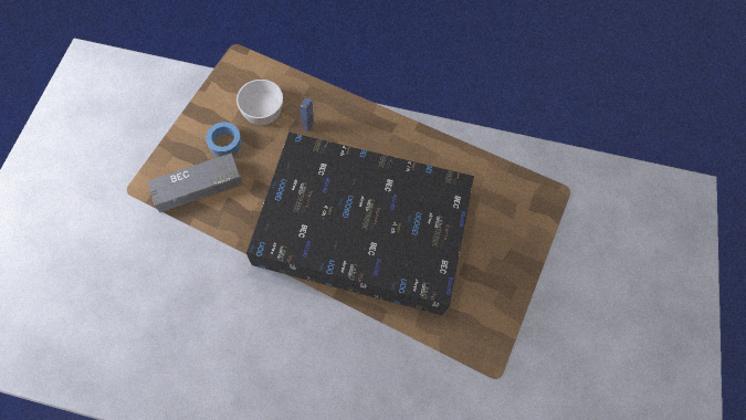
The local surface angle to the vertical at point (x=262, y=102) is 90 degrees.
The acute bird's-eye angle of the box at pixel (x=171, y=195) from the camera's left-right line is 23 degrees.
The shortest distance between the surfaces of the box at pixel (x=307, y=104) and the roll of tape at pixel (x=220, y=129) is 88 mm.
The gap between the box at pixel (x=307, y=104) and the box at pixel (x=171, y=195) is 107 mm.
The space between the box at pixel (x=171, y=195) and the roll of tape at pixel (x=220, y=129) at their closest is 8 mm.
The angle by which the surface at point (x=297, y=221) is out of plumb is 90 degrees.
